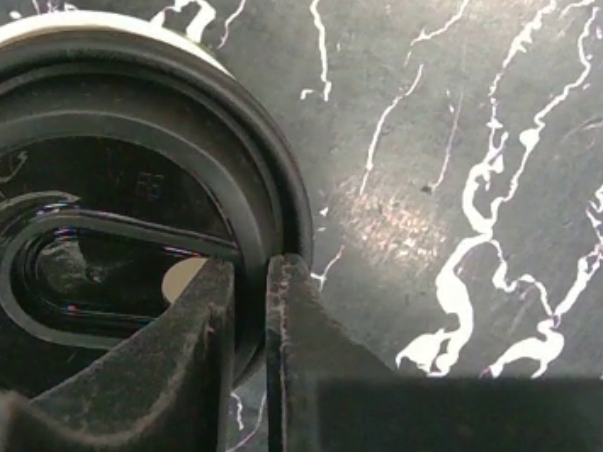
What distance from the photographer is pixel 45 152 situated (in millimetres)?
134

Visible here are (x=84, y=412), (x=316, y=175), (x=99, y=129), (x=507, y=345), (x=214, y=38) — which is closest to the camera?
(x=84, y=412)

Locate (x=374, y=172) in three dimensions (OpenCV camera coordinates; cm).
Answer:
(2.8, -2.1, 28.4)

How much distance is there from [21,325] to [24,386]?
1.6 cm

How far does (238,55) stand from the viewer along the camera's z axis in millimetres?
265

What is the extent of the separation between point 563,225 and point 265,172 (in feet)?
0.61

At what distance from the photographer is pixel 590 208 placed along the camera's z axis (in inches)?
11.59

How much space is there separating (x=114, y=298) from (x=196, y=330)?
0.174 feet

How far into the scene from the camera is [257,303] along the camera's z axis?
14.8 cm

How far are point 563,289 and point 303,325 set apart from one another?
0.23 m

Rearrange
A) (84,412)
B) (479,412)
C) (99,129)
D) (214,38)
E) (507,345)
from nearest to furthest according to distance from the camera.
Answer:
(479,412), (84,412), (99,129), (214,38), (507,345)

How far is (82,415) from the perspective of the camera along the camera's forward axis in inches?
2.94

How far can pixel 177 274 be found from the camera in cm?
14.5

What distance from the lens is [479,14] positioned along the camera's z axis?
26.5 cm

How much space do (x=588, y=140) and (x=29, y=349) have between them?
0.22 m

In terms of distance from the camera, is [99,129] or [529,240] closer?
[99,129]

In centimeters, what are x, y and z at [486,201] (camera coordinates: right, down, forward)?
(7.3, -1.0, 29.1)

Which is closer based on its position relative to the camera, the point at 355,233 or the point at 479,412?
the point at 479,412

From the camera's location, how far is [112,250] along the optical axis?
0.14 metres

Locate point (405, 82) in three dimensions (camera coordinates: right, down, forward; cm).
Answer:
(3.8, -5.3, 27.2)

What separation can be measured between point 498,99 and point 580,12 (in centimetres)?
4.2

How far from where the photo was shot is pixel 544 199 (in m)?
0.29

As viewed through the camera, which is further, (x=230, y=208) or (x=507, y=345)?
(x=507, y=345)
